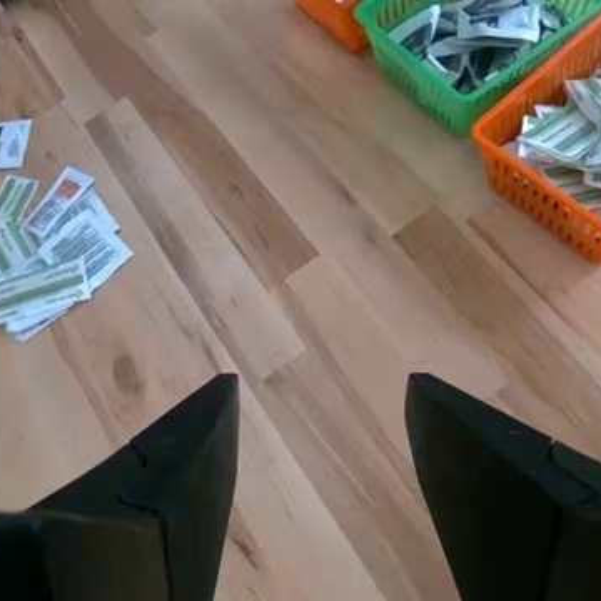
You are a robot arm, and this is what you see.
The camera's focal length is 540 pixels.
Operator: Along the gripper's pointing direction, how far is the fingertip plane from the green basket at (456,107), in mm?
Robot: 260 millimetres
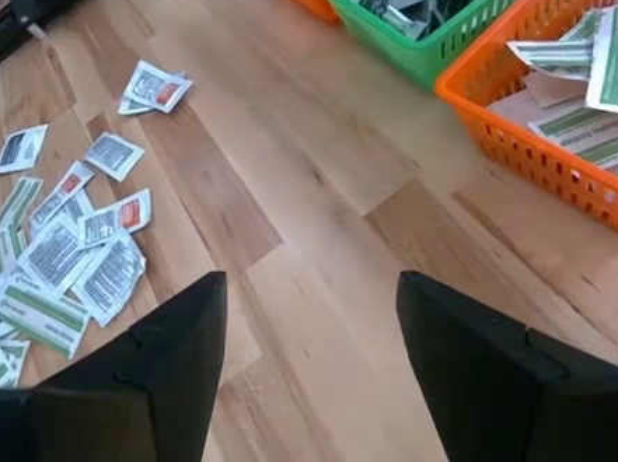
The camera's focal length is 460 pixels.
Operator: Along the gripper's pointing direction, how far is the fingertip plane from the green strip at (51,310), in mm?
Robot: 176 millimetres
